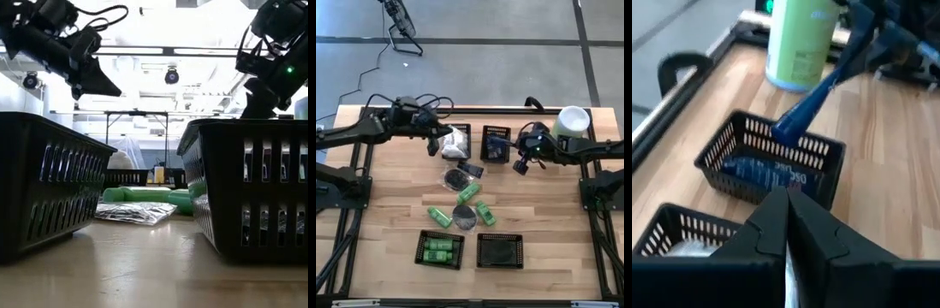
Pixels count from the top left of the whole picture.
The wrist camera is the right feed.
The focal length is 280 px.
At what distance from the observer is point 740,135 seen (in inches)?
15.22

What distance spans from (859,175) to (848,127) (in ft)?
0.326

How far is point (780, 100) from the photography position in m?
0.490

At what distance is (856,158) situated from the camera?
1.367 ft

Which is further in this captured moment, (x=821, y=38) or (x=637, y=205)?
(x=821, y=38)

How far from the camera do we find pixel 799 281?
83mm

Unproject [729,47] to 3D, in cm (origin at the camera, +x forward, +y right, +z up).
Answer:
(58.4, -12.3, 22.8)

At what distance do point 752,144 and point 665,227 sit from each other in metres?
0.173

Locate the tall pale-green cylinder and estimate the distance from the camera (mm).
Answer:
[802,43], 446 mm

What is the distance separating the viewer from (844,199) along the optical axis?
0.363 m

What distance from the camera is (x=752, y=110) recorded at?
45.9 centimetres

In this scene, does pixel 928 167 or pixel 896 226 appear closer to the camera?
pixel 896 226

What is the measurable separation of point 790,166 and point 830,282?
0.322 m

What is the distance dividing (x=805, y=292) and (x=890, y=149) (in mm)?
399

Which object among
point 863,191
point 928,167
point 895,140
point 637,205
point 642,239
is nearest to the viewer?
point 642,239

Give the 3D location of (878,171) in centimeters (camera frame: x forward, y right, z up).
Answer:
(40.5, 13.0, -2.5)

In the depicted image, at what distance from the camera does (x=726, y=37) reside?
1.943ft

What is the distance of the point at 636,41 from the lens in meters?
2.280
